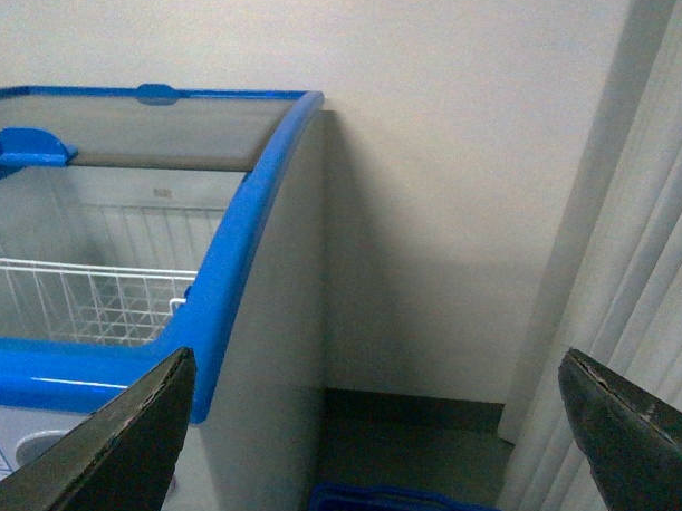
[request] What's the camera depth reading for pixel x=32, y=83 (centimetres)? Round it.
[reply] ~79cm
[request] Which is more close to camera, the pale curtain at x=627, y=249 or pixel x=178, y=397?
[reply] Pixel x=178, y=397
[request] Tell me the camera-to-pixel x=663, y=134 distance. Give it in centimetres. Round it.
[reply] ~45cm
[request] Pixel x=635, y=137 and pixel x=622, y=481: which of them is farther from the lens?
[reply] Pixel x=635, y=137
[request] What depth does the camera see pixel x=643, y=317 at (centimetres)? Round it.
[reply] ~49cm
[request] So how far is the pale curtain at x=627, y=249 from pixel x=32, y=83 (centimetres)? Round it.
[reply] ~97cm
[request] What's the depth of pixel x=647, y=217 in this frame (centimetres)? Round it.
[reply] ~48cm
